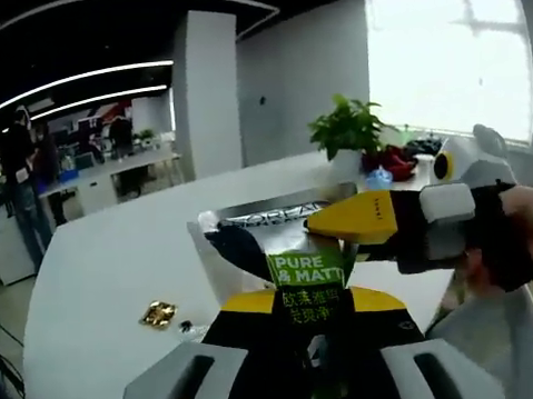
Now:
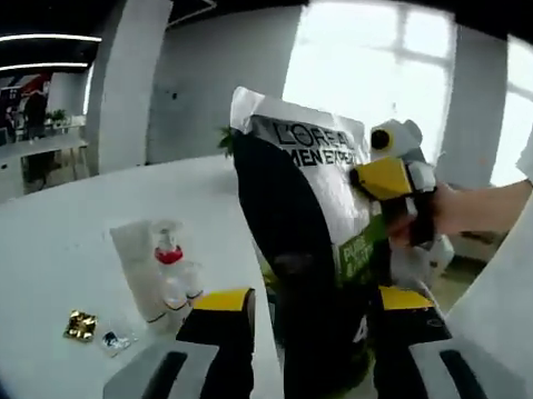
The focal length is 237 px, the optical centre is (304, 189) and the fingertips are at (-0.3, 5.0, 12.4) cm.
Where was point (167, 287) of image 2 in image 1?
[245, 278]
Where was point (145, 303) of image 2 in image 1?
[222, 293]
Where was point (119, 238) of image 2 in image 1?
[198, 235]
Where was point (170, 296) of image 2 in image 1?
[248, 286]
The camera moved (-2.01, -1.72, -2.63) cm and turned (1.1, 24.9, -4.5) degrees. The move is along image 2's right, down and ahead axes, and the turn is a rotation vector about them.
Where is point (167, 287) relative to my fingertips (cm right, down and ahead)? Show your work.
In image 1: (245, 278)
Lens distortion: too large to triangulate
Depth ≈ 23.7 cm
Right of the camera ≈ -17.0 cm
Down from the camera ≈ 12.1 cm
From the fingertips = (right, down, depth) - fingertips = (-17.0, 12.1, 23.7) - (-0.3, 5.0, 12.4) = (-16.7, 7.1, 11.3) cm
Between the fingers? no
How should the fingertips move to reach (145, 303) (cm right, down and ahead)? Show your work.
In image 1: (222, 293)
Lens distortion: too large to triangulate
Depth ≈ 23.9 cm
Right of the camera ≈ -21.8 cm
Down from the camera ≈ 15.7 cm
From the fingertips = (right, down, depth) - fingertips = (-21.8, 15.7, 23.9) - (-0.3, 5.0, 12.4) = (-21.5, 10.7, 11.5) cm
Between the fingers? no
